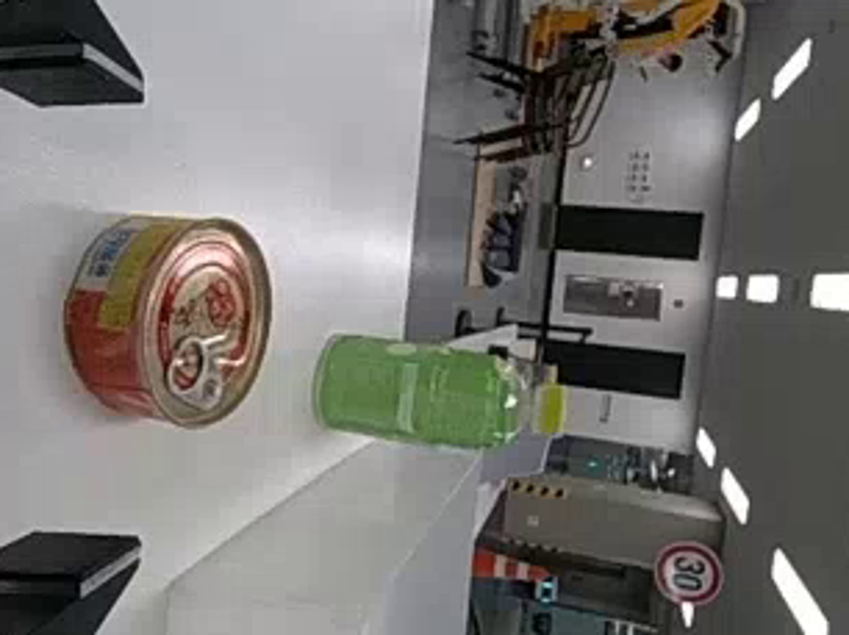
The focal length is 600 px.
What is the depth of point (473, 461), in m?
0.462
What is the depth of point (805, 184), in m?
5.858
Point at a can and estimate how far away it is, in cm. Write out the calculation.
Pixel: (167, 323)
Edge pixels: (161, 419), (172, 216)
Apparent span = sqrt((172 - 161)^2 + (419 - 216)^2) = 203 px
Real span: about 6.9 cm
Distance from the camera = focal length * real span / apparent span = 600 * 6.9 / 203 = 20.4 cm
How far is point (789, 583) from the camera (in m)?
4.924
